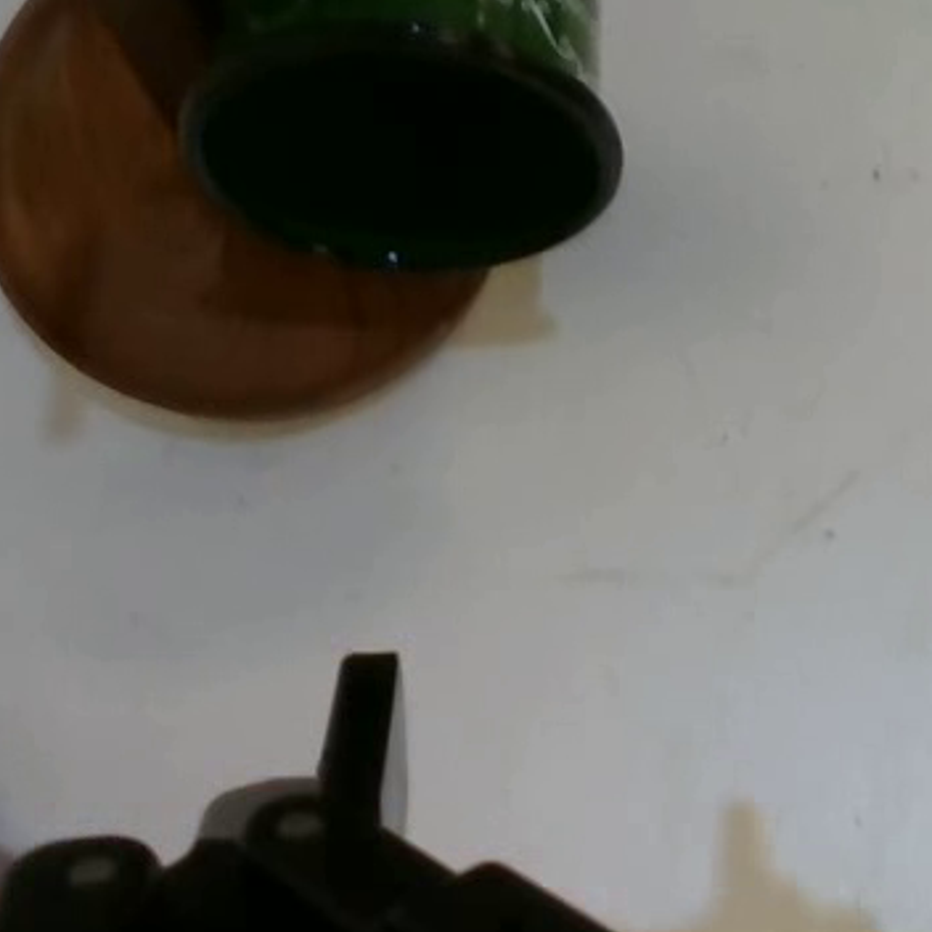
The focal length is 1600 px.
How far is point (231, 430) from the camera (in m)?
0.426
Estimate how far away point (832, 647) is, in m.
0.393
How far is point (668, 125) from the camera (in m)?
0.434
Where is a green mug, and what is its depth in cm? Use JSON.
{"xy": [395, 109], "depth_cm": 38.0}
